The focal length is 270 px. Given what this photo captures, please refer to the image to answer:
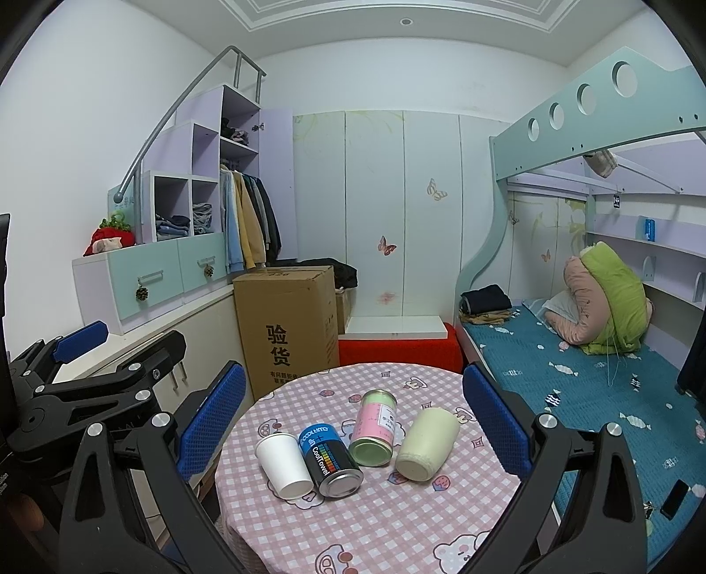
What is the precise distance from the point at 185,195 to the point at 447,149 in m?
1.606

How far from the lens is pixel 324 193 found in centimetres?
177.5

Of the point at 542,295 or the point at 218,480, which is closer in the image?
the point at 218,480

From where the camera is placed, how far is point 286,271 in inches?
53.80

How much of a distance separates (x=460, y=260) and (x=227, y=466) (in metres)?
1.779

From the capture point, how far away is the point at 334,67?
1.544m

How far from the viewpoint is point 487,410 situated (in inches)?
3.45

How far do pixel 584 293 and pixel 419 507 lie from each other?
57.99 inches

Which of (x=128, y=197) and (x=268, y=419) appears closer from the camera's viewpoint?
(x=268, y=419)

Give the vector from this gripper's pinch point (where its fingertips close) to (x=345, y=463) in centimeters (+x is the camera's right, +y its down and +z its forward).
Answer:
(-1.0, 19.7, 17.8)

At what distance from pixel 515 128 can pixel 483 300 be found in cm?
106.3

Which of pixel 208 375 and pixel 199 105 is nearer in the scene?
pixel 208 375

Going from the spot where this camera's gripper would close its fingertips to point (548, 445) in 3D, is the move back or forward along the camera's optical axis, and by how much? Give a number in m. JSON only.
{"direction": "back", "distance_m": 0.076}

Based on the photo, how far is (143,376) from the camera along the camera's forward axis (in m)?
0.094

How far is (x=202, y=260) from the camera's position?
1156 millimetres

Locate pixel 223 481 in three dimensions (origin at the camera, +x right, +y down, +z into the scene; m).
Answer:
(-0.201, 0.305, 0.311)

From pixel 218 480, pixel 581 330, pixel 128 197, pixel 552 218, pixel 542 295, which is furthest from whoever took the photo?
pixel 542 295

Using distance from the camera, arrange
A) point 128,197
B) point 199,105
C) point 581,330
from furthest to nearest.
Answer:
point 199,105, point 581,330, point 128,197

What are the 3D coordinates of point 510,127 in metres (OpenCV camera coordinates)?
(0.913, -0.919, 1.178)

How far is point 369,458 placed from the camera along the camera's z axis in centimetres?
35.8

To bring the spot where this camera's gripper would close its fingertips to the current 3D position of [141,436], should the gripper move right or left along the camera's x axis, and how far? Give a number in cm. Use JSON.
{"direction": "left", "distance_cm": 6.4}

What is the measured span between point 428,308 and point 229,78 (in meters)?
2.546

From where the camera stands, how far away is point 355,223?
1.801 metres

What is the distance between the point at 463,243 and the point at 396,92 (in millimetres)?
1189

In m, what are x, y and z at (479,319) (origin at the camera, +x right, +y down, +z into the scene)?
(0.784, 0.201, 1.537)

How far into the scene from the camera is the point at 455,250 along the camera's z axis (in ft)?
5.757

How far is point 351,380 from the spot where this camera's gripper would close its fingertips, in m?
0.526
